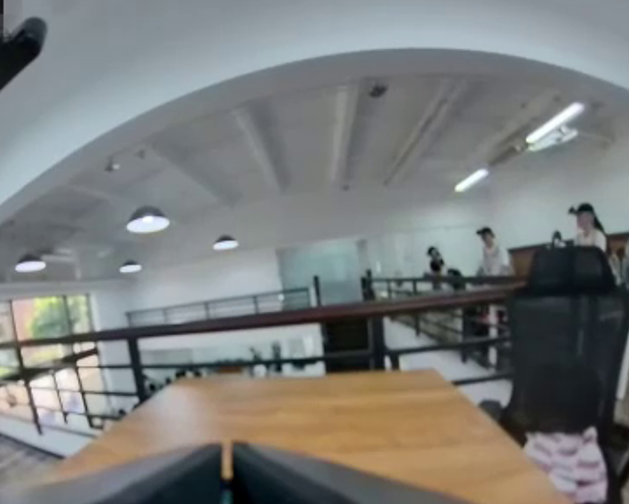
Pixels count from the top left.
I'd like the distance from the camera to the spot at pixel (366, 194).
269.5 inches
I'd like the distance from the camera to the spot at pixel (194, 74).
47.2 inches
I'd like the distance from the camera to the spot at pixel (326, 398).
27.7 inches
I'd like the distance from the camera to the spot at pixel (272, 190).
257.9 inches
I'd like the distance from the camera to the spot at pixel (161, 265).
249.8 inches
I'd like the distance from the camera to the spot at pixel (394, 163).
228.9 inches
